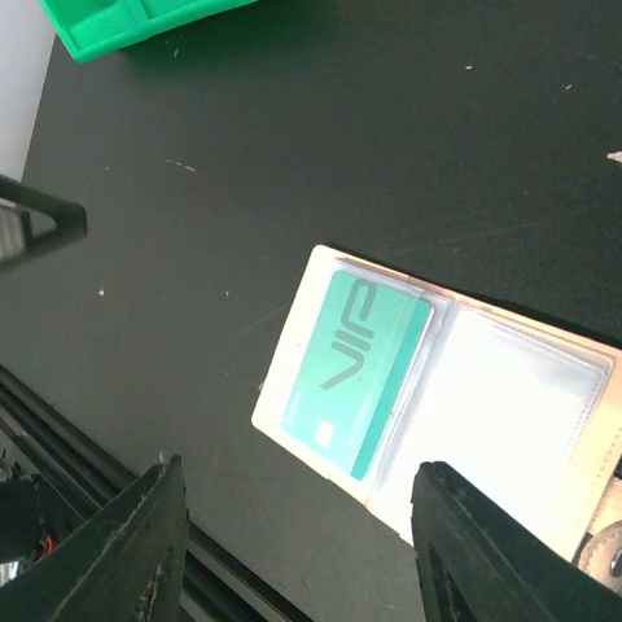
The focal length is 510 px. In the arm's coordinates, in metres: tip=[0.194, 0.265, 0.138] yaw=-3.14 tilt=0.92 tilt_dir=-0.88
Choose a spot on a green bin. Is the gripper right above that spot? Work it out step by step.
Green bin: pixel (92, 29)
Going straight down, the gripper lands at: (514, 455)
Error right in the picture ≈ -0.284 m
Error up in the picture ≈ 0.322 m
Picture right, in the arm's axes = (cos(yaw), sin(yaw)) = (cos(-3.14), sin(-3.14)) = (-1.000, -0.002)
Picture up, in the arm's axes = (-sin(yaw), cos(yaw)) = (0.002, -1.000)
Move = error right · picture right + error up · picture up = -0.284 · (-1.000, -0.002) + 0.322 · (0.002, -1.000) = (0.285, -0.321) m
Goal = tip + move = (0.194, 0.265) + (0.285, -0.321) = (0.479, -0.056) m
Length of the move = √(0.285² + (-0.321)²) = 0.429 m
Lined up (within 0.02 m)? 0.429 ≥ 0.02, so no
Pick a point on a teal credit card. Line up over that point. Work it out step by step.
Teal credit card: pixel (369, 327)
Going straight down, the gripper lands at: (514, 455)
Error right in the picture ≈ -0.059 m
Error up in the picture ≈ 0.055 m
Picture right, in the arm's axes = (cos(yaw), sin(yaw)) = (cos(-3.14), sin(-3.14)) = (-1.000, -0.002)
Picture up, in the arm's axes = (-sin(yaw), cos(yaw)) = (0.002, -1.000)
Move = error right · picture right + error up · picture up = -0.059 · (-1.000, -0.002) + 0.055 · (0.002, -1.000) = (0.059, -0.055) m
Goal = tip + move = (0.194, 0.265) + (0.059, -0.055) = (0.253, 0.210) m
Length of the move = √(0.059² + (-0.055)²) = 0.081 m
Lined up before the move (within 0.02 m)? 0.081 ≥ 0.02, so no
